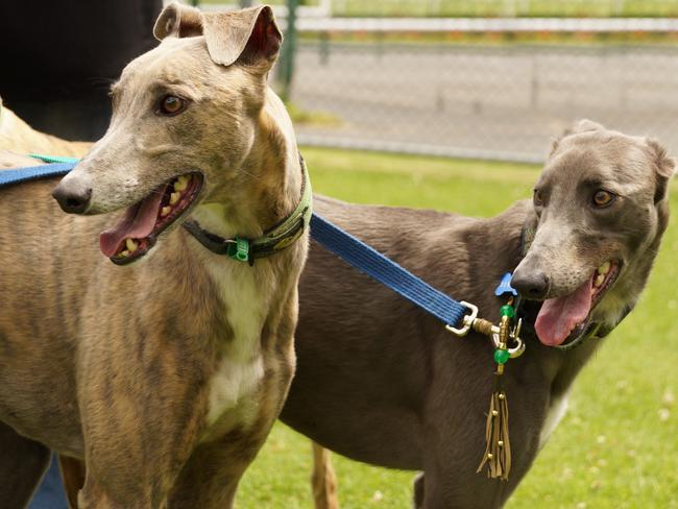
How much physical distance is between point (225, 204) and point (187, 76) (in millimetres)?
364

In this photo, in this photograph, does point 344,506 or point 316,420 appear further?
point 344,506

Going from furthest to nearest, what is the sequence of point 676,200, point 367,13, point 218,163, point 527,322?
1. point 367,13
2. point 676,200
3. point 527,322
4. point 218,163

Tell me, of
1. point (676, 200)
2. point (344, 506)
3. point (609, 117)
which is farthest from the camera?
point (609, 117)

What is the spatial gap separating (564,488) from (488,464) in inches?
68.7

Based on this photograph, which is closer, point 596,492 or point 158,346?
point 158,346

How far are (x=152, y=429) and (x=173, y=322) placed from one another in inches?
11.1

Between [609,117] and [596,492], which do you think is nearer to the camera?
[596,492]

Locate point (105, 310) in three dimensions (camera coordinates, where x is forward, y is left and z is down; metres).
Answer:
(3.23, 0.63, 0.15)

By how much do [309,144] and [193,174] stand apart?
9.18 m

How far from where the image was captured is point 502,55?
14391mm

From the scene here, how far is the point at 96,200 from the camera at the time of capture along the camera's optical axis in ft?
9.08

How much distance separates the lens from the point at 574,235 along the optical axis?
3.31 meters

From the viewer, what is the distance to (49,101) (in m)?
4.41

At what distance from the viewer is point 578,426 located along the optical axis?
593 centimetres

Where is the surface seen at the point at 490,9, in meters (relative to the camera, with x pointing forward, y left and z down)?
(17.42, -2.20, -3.55)

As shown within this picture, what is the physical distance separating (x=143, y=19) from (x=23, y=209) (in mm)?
1129

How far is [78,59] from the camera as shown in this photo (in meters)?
4.32

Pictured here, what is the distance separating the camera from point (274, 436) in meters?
5.77

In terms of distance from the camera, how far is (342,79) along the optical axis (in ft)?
50.6

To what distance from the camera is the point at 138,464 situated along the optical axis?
313 centimetres

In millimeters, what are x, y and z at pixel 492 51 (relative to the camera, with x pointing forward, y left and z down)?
(13828, -1771, -2335)

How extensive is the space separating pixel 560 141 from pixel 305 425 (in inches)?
49.6
